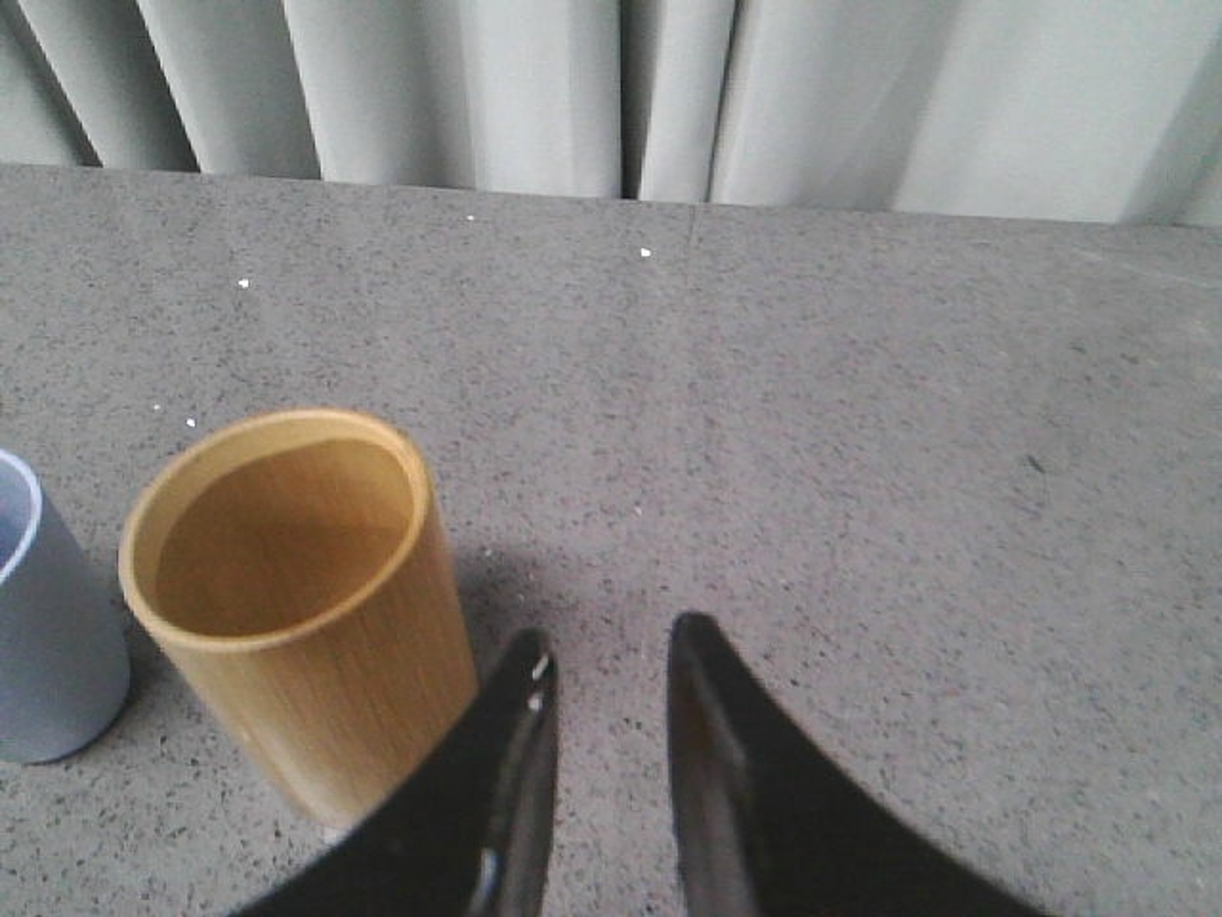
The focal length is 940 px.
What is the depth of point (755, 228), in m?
0.547
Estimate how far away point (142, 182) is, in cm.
58.4
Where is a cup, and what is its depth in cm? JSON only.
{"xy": [48, 623], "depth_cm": 29.3}
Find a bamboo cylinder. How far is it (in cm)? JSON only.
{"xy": [304, 593], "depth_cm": 31.5}
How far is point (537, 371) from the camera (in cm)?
47.2
